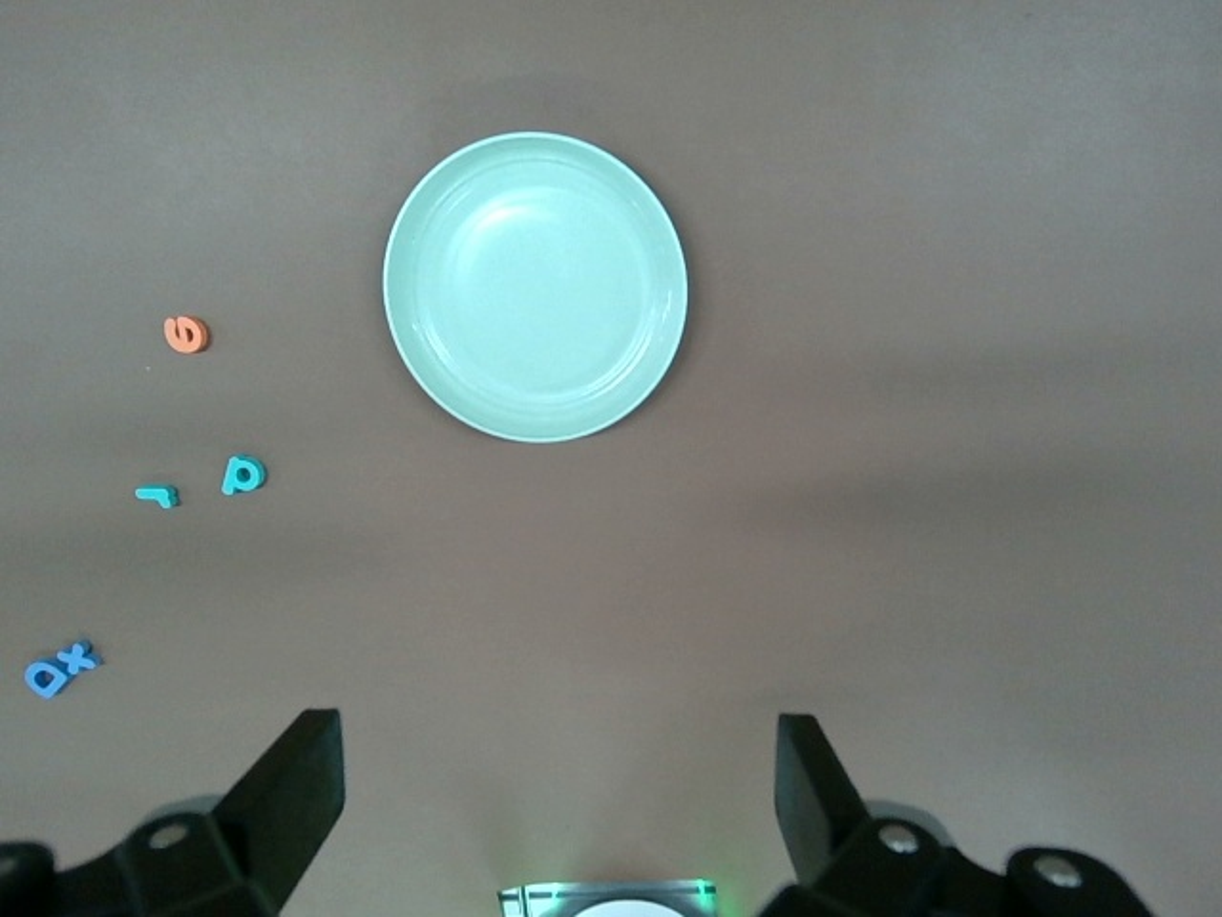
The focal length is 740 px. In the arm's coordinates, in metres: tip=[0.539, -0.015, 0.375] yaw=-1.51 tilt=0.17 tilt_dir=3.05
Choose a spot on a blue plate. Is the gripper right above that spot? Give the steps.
Blue plate: pixel (537, 276)
Going straight down, the gripper lands at: (607, 401)
Gap right in the picture ~ -0.046 m
Gap up in the picture ~ 0.085 m
Picture right, in the arm's axes = (cos(yaw), sin(yaw)) = (cos(-1.51), sin(-1.51)) = (0.061, -0.998)
Picture up, in the arm's axes = (-sin(yaw), cos(yaw)) = (0.998, 0.061)
Move = gap right * picture right + gap up * picture up = -0.046 * (0.061, -0.998) + 0.085 * (0.998, 0.061) = (0.082, 0.051) m
Target = tip + move = (0.539, -0.015) + (0.082, 0.051) = (0.621, 0.036) m
Distance to move = sqrt(0.082**2 + 0.051**2) = 0.097 m
Lined up (within 0.02 m)? 0.097 >= 0.02, so no
